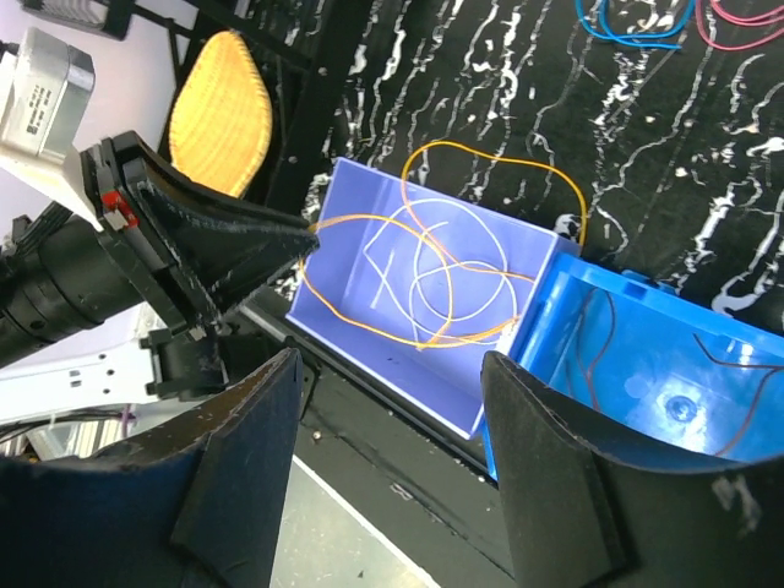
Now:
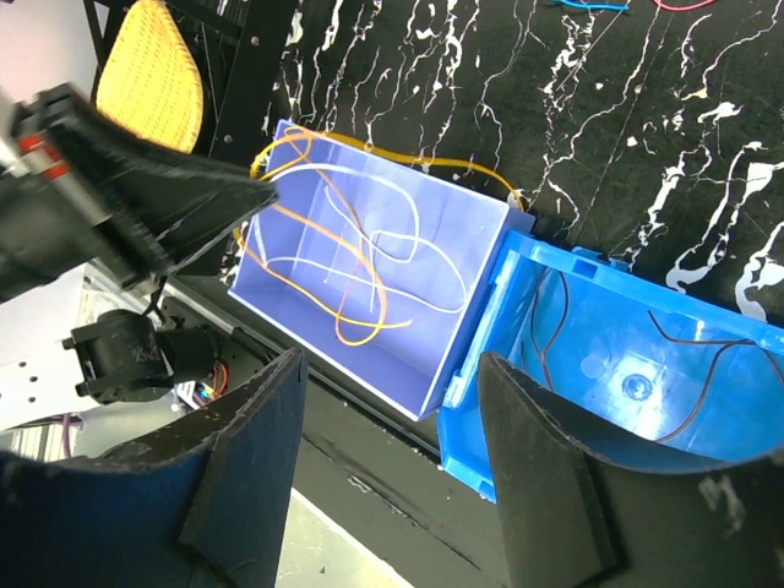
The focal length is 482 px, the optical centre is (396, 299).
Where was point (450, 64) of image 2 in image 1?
[504, 95]
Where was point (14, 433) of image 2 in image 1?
[71, 425]
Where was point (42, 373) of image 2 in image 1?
[118, 367]
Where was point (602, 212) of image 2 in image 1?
[649, 239]
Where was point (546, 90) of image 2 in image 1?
[598, 121]
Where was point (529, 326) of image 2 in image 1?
[575, 345]
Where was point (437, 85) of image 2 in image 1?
[492, 114]
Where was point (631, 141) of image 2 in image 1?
[680, 172]
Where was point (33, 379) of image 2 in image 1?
[110, 372]
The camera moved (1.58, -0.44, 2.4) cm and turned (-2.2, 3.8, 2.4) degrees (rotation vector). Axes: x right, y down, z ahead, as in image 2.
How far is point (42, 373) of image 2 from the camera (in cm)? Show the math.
Same point in image 1: (118, 367)
Lens distortion: small
Without the rotation = (118, 367) rotated by (2.2, -3.8, -2.4) degrees = (78, 363)
Parallax in x = 78 − 42 = 36 px
Pixels from centre = 78 − 396 = -318 px
Depth = (focal length × move right − pixels from centre × move ahead) / parallax = (482 × 1.58 − (-318) × 2.4) / 36 = (761.56 − (-763.2)) / 36 = 1524.76 / 36 = 42.4 cm
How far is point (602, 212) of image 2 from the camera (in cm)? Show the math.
Same point in image 1: (649, 239)
Lens distortion: small
Without the rotation = (649, 239) rotated by (2.2, -3.8, -2.4) degrees = (608, 213)
Parallax in x = 608 − 602 = 6 px, too small to triangulate
Estimated depth ≈ 34.9 cm
